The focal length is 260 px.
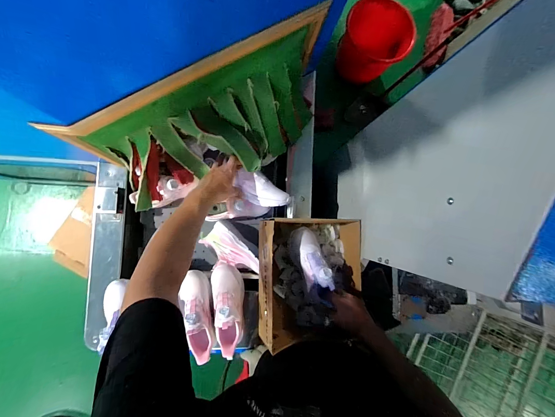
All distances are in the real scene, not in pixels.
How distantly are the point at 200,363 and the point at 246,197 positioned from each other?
1.365ft

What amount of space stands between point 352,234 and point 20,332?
200.8 cm

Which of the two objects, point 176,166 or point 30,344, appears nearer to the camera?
point 176,166

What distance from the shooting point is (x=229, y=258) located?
75.7 cm

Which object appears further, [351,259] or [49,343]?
[49,343]

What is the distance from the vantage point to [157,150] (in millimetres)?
624

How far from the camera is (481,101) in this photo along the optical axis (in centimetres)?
35.0

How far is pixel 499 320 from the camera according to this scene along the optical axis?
129.6 centimetres

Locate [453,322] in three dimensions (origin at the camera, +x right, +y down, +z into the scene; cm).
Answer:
(88.7, 57.3, 132.2)

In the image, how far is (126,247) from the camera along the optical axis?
722 mm

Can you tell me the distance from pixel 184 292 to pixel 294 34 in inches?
26.31

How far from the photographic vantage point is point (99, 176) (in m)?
0.71

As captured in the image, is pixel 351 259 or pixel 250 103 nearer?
pixel 250 103

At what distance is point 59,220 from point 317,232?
1.44 metres

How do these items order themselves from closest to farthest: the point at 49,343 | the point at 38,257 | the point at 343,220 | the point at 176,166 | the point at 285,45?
the point at 285,45, the point at 176,166, the point at 343,220, the point at 38,257, the point at 49,343

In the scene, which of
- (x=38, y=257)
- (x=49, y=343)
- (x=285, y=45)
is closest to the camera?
(x=285, y=45)

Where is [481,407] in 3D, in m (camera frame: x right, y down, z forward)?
(0.939, 0.915, 1.205)

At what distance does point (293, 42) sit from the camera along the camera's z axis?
586 millimetres

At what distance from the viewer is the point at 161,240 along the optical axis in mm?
472

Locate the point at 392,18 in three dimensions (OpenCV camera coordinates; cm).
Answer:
(61.5, -101.3, 140.0)

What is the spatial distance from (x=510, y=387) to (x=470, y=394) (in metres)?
0.17

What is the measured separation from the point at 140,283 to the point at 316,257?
411 millimetres

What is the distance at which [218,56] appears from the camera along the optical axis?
0.52 m
